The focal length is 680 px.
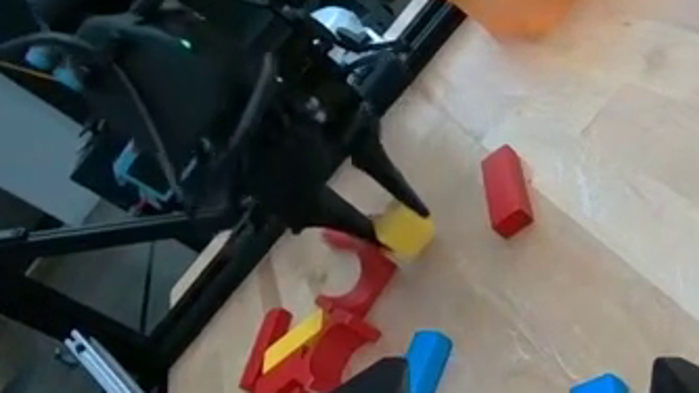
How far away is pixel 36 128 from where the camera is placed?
511.5 cm

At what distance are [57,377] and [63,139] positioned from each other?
1866mm

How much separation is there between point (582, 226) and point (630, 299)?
71 millimetres

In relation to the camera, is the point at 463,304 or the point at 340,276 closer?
the point at 463,304

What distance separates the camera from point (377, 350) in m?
0.49

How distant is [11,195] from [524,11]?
526.0cm

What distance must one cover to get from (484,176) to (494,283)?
0.291 feet

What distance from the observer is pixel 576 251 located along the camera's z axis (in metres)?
0.38

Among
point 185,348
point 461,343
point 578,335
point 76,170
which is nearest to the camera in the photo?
point 578,335

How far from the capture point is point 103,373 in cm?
74.5

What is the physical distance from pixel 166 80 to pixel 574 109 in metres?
0.27

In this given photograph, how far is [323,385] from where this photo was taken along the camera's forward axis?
0.49 metres

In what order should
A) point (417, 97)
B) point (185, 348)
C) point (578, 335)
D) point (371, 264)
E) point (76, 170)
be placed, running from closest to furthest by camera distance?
1. point (578, 335)
2. point (371, 264)
3. point (417, 97)
4. point (185, 348)
5. point (76, 170)

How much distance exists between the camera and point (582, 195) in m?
0.40

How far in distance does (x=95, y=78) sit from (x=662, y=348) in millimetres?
321

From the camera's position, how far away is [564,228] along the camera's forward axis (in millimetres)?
400

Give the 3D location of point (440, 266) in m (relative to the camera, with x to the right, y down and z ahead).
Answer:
(0.067, 0.051, 0.486)

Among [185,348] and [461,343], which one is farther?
[185,348]

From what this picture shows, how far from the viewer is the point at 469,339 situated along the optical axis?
0.41m

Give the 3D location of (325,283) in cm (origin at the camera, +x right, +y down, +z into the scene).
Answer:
(-1.9, 7.9, 61.9)

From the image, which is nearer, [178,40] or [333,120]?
[178,40]

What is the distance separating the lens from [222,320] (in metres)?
0.77

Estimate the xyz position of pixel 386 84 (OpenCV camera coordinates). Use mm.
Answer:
(43, -118, 742)
